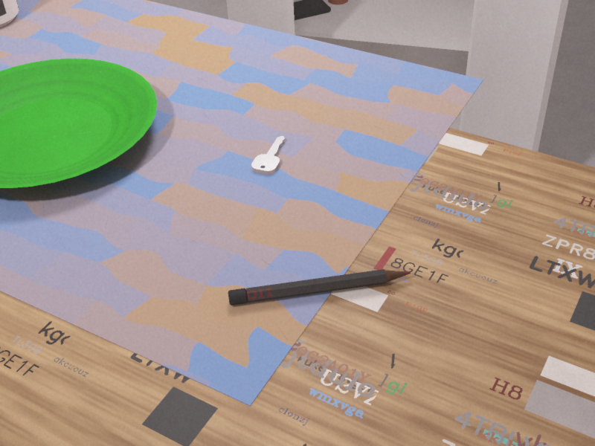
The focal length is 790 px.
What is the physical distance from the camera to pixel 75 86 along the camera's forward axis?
2.325 ft

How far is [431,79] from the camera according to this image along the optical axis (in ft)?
2.338

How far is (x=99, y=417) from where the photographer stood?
45.1cm

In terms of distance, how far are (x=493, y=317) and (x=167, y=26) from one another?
483mm

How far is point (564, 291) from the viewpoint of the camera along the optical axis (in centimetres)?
51.1

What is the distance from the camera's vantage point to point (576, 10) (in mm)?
2322

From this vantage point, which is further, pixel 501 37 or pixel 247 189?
pixel 501 37

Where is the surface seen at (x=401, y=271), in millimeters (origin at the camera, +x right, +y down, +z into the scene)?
(69, 32, 519)

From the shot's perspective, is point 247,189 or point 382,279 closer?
point 382,279

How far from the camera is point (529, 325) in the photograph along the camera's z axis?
19.29 inches

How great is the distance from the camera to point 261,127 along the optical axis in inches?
26.16

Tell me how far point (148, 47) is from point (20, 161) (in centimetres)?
20.5

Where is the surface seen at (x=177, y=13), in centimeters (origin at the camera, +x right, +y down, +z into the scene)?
(-12.7, -22.1, 83.0)

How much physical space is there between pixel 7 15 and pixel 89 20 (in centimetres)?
8.3

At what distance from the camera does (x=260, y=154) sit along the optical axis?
629mm

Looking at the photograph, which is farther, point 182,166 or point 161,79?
point 161,79

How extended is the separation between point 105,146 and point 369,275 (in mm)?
257

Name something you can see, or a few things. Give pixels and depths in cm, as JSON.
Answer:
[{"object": "pencil", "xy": [312, 286], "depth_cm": 51.0}]
